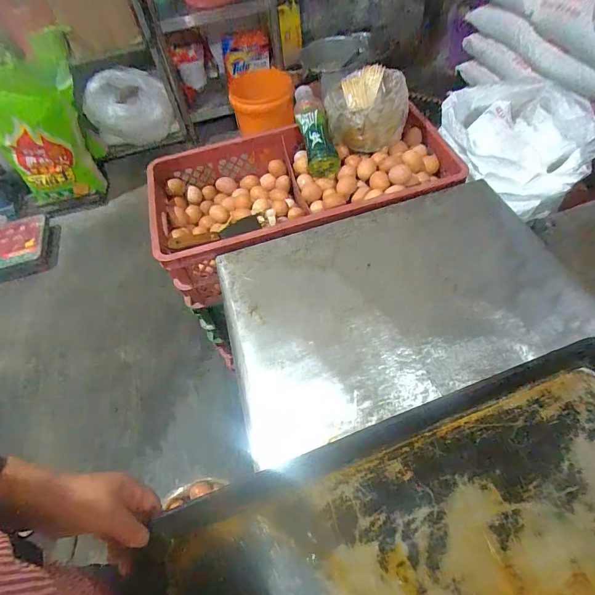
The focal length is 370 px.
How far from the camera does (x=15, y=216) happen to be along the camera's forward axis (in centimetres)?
175.9

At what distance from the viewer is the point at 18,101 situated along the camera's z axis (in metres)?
1.370

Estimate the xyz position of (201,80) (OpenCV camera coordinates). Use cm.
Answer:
(-62.6, -140.6, 237.9)

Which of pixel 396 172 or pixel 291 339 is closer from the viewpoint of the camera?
pixel 291 339

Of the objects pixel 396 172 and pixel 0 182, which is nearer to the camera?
pixel 396 172

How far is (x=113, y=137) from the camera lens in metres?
1.752

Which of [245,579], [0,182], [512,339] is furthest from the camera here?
[0,182]

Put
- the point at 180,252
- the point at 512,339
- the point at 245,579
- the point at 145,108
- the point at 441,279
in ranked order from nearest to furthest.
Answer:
the point at 245,579, the point at 512,339, the point at 441,279, the point at 180,252, the point at 145,108

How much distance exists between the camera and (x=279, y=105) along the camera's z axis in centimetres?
182.6

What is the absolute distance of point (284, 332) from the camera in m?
0.563

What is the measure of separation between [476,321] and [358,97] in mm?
600

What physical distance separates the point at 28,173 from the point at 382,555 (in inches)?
77.48

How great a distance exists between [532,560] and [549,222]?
1.833 ft

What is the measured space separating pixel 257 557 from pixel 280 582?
3.3 cm

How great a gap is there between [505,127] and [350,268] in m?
0.700

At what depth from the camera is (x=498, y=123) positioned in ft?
3.149

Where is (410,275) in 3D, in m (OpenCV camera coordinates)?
(0.187, -0.036, 0.607)

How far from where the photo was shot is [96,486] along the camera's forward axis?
0.376m

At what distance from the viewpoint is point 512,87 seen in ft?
3.114

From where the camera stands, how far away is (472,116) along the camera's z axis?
973mm

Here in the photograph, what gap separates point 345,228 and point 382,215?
7.5 centimetres

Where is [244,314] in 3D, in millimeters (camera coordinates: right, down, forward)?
(-84, 27, 583)

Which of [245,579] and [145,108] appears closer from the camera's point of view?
[245,579]
